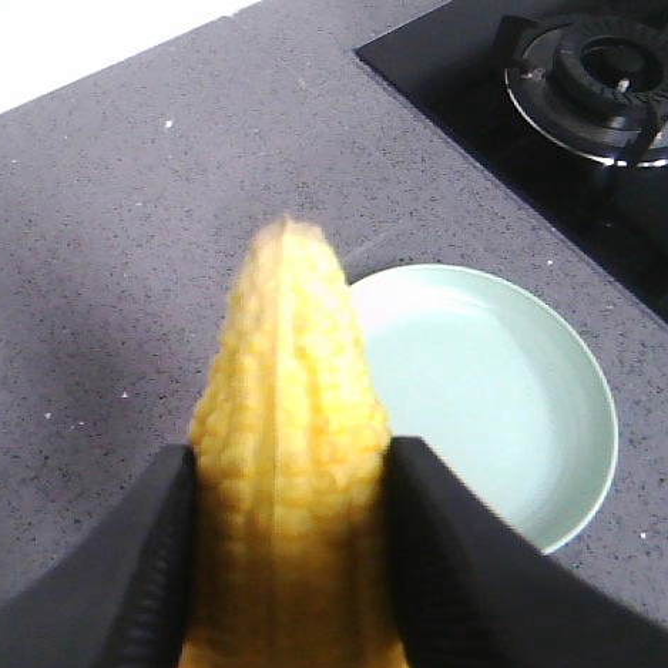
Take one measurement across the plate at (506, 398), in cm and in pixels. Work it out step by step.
Physical span ≈ 19.0 cm
Edges: (359, 281), (610, 480)
Span in the image = √((610 - 359)² + (480 - 281)²) = 320 px
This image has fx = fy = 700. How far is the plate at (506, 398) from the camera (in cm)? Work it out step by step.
Distance from the camera = focal length × physical span / span in the image = 700 × 19.0 / 320 = 41.6 cm
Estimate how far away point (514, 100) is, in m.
0.594
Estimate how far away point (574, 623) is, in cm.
6.6
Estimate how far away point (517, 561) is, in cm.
7.7
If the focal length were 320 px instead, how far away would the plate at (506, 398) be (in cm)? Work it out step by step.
Distance from the camera = focal length × physical span / span in the image = 320 × 19.0 / 320 = 19.0 cm
